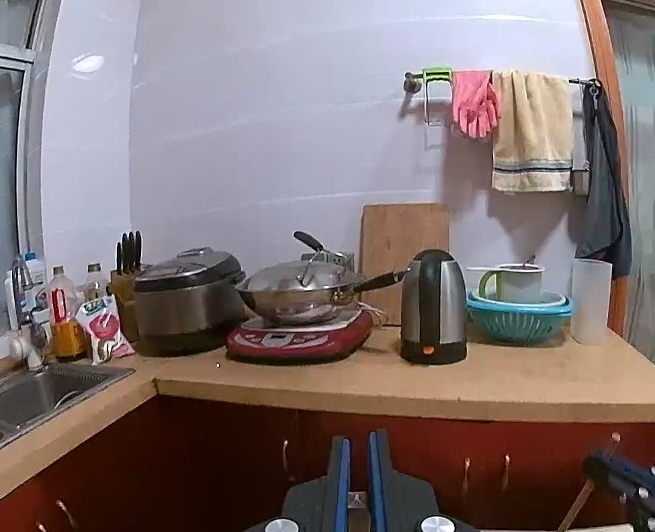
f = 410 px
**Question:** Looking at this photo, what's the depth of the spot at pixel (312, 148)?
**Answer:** 129.3 centimeters.

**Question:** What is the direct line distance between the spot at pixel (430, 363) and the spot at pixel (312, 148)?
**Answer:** 79.4 centimeters.

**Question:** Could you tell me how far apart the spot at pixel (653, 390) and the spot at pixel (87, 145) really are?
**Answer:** 182.3 centimeters.

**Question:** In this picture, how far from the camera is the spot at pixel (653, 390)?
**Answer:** 57.5 centimeters.

